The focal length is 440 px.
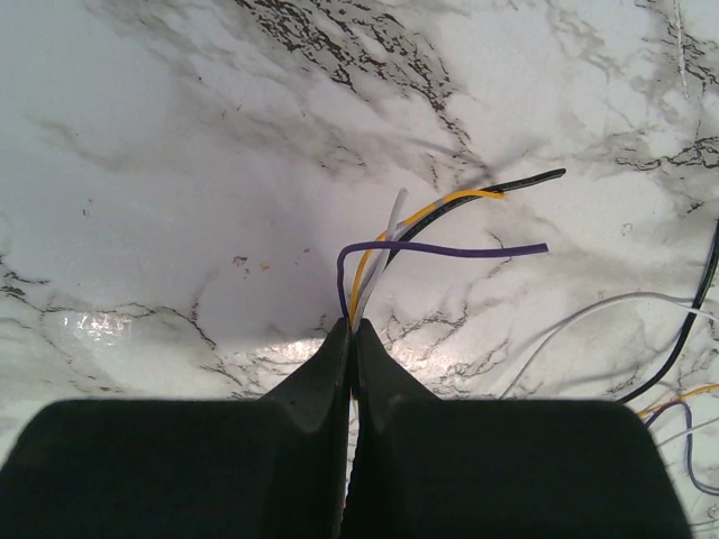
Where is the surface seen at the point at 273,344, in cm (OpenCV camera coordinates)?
(-2.9, 2.4, 14.7)

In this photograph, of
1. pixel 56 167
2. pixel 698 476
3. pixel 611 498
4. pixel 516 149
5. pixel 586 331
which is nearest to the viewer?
pixel 611 498

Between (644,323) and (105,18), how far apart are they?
8.71 inches

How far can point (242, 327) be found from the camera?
142 mm

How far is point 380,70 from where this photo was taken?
0.407 feet

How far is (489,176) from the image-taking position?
0.476 ft

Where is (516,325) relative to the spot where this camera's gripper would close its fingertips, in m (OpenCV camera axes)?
(0.068, 0.003, 0.022)

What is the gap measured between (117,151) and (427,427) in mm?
115

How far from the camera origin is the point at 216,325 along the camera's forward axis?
0.139 m

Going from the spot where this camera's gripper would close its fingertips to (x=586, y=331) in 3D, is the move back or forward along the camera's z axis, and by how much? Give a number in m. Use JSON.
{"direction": "forward", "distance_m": 0.034}

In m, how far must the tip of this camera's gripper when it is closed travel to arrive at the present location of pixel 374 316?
0.012

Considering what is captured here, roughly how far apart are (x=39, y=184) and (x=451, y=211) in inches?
4.65

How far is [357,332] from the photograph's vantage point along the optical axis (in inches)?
5.08

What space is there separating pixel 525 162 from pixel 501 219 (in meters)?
0.020

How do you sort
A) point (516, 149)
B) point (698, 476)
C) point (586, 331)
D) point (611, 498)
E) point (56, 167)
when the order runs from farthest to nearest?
1. point (698, 476)
2. point (586, 331)
3. point (516, 149)
4. point (56, 167)
5. point (611, 498)

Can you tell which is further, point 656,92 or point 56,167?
point 656,92

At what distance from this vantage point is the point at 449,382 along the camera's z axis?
174mm

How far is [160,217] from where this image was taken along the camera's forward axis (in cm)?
12.3

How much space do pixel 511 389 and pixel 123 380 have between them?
0.147 m

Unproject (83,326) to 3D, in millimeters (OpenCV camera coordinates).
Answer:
(-81, 16, 129)

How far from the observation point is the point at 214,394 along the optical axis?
0.487 ft

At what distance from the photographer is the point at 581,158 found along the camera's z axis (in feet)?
0.497

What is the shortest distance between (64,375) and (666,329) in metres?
0.237

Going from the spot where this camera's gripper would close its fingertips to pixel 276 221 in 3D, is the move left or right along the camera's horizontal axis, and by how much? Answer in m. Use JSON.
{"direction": "left", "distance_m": 0.018}

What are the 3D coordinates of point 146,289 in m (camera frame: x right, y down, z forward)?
(-0.063, 0.005, 0.130)

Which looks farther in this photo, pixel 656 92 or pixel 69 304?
pixel 656 92
